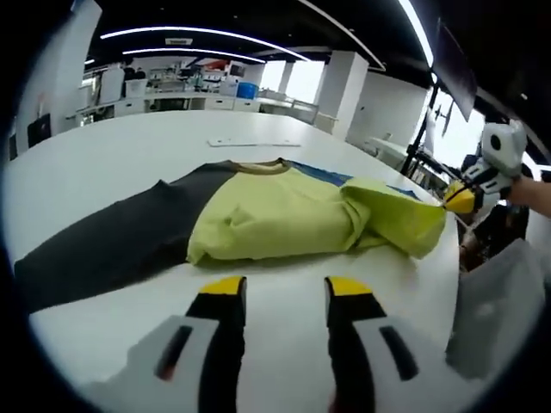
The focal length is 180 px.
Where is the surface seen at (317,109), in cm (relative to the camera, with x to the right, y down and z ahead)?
(53.6, -144.8, 258.9)

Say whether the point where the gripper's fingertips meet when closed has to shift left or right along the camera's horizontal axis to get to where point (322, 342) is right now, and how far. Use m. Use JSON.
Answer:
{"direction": "right", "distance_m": 0.035}

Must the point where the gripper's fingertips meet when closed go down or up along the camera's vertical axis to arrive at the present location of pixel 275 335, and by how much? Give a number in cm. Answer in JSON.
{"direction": "down", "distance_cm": 5.5}

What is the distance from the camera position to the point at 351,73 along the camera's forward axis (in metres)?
3.42

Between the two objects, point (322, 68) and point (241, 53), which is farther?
point (241, 53)

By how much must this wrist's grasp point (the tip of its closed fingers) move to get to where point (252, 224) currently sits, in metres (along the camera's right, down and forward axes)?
(-0.025, -0.030, 0.036)

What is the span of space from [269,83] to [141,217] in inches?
292.97

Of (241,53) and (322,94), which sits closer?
(322,94)

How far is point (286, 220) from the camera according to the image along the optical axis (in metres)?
0.17

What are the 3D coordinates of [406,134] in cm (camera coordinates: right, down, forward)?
(319.3, -171.7, 367.2)

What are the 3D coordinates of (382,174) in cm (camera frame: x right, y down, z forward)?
(36.2, -9.7, 58.7)

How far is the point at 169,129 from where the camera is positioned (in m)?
0.46

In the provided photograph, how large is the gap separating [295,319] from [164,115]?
2.929 feet

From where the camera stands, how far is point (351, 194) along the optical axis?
21.8cm

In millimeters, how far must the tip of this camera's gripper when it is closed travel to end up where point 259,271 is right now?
49

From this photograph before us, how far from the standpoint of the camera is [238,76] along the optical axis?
14.131 feet

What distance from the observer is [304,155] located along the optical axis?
1.640ft

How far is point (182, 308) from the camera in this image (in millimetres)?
110

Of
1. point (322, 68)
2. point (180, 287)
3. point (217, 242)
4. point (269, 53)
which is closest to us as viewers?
point (180, 287)

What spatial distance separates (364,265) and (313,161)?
0.34 metres

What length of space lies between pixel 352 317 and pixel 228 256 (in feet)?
0.39

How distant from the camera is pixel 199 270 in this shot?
0.478ft

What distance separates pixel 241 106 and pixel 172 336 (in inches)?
102.17

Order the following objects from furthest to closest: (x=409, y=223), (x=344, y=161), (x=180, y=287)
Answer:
(x=344, y=161)
(x=409, y=223)
(x=180, y=287)

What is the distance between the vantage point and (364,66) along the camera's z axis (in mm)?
3458

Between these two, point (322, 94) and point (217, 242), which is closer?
point (217, 242)

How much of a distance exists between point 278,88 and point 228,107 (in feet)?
15.76
